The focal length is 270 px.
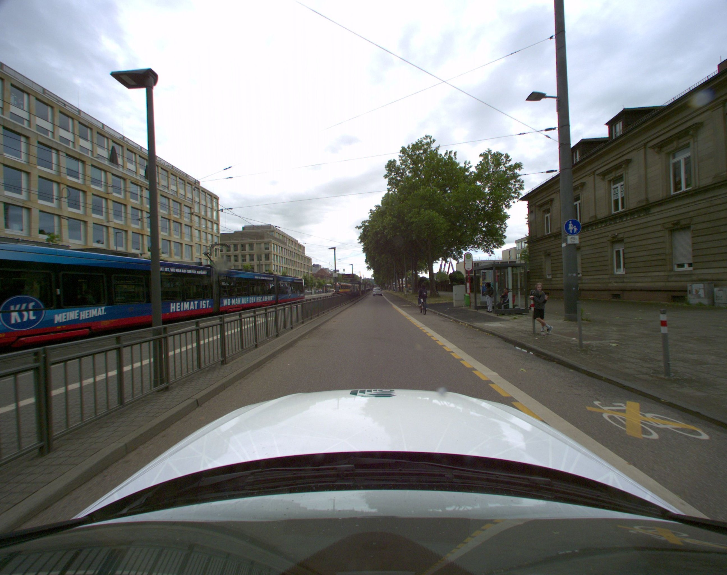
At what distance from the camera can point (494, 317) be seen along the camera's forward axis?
12.4 metres

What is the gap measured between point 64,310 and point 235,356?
835 centimetres

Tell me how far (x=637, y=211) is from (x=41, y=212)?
52.9 meters

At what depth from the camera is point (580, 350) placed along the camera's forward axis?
6.20m

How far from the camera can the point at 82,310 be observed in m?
9.99

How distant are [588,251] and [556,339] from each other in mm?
16443

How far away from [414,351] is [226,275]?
17.6 metres

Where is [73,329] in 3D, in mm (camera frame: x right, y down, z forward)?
(-10548, 1541, 9722)

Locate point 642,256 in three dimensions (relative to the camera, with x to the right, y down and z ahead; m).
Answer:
(15.51, -1.66, 15.43)

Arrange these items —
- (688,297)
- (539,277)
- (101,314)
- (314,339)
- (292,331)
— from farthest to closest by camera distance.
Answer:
1. (539,277)
2. (688,297)
3. (101,314)
4. (292,331)
5. (314,339)

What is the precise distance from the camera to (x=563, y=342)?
7012 millimetres

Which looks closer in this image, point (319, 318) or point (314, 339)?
point (314, 339)

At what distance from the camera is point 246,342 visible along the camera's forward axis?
24.8ft

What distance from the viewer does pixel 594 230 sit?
18.7 m

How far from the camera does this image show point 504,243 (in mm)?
32418

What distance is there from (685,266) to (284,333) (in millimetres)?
19288

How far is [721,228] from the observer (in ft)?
38.7

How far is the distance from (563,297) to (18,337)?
29.5 m

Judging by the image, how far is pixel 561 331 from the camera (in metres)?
8.38

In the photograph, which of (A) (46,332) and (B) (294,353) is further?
(A) (46,332)

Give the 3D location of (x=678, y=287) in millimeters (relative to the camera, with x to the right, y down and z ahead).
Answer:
(15401, 91, 13517)

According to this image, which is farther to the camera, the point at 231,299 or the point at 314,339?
the point at 231,299

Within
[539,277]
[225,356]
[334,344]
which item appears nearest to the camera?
[225,356]
